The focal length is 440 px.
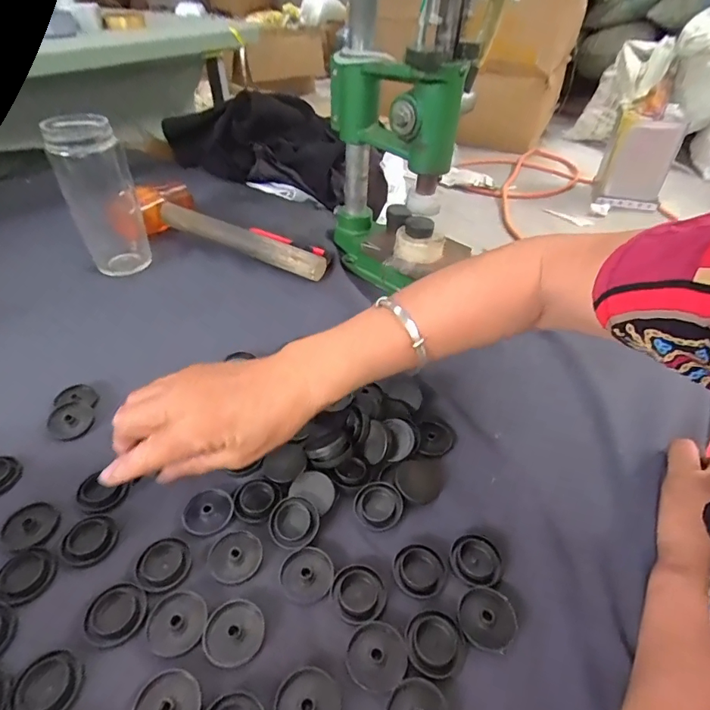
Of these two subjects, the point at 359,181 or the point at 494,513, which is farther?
the point at 359,181

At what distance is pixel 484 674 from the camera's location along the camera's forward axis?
239 millimetres

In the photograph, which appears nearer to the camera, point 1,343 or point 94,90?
point 1,343

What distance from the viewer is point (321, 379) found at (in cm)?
29.6

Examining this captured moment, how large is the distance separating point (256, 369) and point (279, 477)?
86 millimetres

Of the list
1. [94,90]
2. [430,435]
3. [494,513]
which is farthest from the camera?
[94,90]

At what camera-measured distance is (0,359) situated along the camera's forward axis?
1.407ft

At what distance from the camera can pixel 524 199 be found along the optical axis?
1992 mm

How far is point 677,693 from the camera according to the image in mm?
202

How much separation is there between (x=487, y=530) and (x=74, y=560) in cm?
26.7

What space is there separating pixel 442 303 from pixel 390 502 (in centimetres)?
14.3

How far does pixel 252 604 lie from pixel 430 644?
0.10 metres

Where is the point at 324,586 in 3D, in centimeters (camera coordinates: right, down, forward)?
(-1.9, 14.1, 26.9)

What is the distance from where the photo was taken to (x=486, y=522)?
308 millimetres

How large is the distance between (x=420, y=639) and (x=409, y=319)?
0.20 metres

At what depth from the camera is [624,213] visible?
1.96 metres

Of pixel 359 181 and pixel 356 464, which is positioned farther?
pixel 359 181

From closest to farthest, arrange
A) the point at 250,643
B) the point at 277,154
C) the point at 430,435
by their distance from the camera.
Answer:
the point at 250,643, the point at 430,435, the point at 277,154

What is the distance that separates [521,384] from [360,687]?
0.859ft

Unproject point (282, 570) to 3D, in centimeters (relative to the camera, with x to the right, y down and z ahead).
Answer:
(-4.5, 13.4, 27.6)

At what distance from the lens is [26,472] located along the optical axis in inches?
12.83

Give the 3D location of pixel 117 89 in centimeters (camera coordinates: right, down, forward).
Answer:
(-54.2, -60.6, 101.0)

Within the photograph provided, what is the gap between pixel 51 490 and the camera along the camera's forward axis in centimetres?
31.4
